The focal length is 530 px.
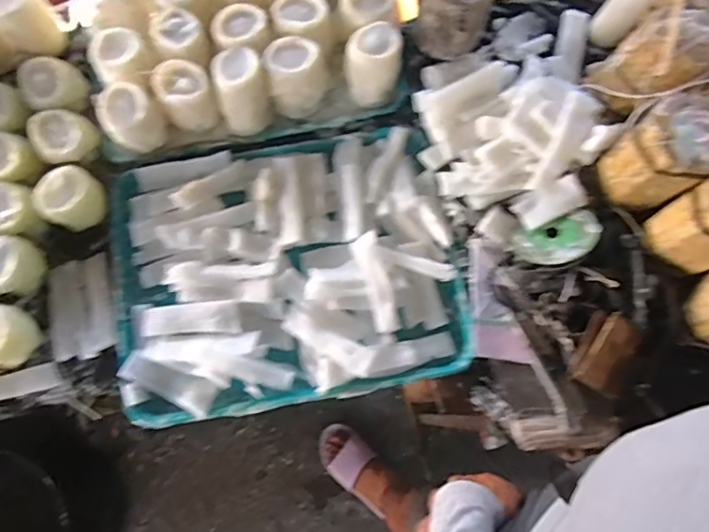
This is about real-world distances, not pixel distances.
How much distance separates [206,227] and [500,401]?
432 millimetres

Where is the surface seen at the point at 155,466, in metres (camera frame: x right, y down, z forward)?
(-0.467, 0.470, 1.212)

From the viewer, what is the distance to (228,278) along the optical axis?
0.660 m

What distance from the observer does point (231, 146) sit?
0.715m

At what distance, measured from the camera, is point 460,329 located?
678 millimetres

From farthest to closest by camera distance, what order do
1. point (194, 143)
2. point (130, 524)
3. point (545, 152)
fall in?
point (130, 524)
point (194, 143)
point (545, 152)

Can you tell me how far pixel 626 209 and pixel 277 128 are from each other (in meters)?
0.456

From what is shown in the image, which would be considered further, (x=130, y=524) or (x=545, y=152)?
(x=130, y=524)

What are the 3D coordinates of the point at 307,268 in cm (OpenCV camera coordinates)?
(-6.1, 0.3, 67.7)

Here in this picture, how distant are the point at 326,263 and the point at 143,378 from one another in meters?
0.265

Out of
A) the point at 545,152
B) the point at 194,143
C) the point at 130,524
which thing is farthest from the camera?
the point at 130,524

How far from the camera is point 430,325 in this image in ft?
2.217

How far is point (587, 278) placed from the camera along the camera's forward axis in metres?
0.613

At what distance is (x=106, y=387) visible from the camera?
0.657 m

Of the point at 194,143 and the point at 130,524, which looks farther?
the point at 130,524

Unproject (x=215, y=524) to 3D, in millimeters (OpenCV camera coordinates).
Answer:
(-317, 592, 1190)

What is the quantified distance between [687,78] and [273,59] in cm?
47.3

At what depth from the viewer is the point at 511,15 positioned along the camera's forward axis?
754mm

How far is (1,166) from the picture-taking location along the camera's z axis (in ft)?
2.122

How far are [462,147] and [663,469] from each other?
454 millimetres

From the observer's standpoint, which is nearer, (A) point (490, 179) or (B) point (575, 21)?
(A) point (490, 179)

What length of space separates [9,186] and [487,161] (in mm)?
596

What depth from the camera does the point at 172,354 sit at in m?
0.630
